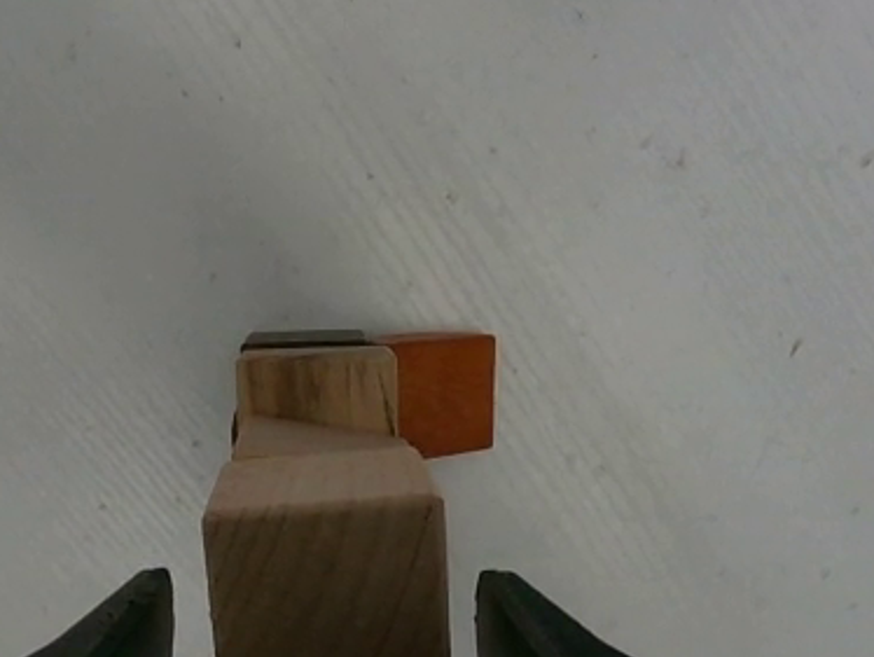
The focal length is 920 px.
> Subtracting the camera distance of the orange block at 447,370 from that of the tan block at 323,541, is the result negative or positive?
Negative.
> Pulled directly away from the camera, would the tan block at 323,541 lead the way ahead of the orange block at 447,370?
No.
